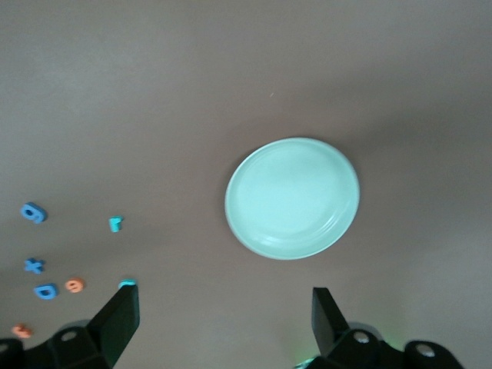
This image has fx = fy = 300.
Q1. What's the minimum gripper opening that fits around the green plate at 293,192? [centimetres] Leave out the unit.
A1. 20.1

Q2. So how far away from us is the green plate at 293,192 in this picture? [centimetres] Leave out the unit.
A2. 46.1

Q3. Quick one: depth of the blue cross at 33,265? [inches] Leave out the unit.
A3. 19.6

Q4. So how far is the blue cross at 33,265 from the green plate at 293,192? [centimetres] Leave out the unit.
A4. 45.3

